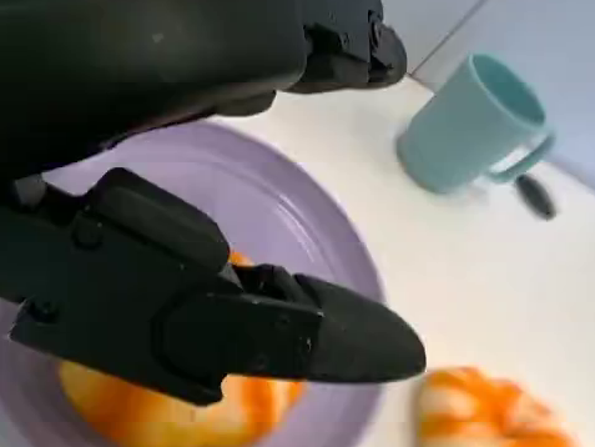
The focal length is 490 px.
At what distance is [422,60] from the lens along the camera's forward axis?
0.46 m

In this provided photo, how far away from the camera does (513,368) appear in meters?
0.33

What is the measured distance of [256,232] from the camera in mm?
279

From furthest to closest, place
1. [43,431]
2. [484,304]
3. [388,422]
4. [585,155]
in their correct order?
[585,155], [484,304], [388,422], [43,431]

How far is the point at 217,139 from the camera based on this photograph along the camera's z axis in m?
0.29

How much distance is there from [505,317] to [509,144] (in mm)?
127

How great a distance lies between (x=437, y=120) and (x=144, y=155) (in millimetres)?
210

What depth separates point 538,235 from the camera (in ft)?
1.44

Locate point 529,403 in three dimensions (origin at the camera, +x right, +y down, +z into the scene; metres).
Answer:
(0.139, 0.108, 0.291)

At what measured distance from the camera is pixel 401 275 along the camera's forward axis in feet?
1.06

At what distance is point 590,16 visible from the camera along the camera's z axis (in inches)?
15.79

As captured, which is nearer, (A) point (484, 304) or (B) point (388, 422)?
(B) point (388, 422)

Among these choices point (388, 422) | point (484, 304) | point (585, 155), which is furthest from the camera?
point (585, 155)

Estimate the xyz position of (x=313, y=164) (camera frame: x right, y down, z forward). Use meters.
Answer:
(0.011, -0.041, 0.336)

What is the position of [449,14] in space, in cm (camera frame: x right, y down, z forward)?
(13.3, -18.4, 41.7)

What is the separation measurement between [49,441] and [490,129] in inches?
11.70

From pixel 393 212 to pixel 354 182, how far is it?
3.6 cm

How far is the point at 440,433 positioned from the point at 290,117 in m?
0.22

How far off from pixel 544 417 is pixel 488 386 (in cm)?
4.2

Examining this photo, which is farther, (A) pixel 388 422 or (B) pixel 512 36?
(B) pixel 512 36

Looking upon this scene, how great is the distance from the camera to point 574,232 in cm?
48.0

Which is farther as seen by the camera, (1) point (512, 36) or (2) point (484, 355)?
(1) point (512, 36)

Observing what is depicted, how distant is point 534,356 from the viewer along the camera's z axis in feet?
1.15
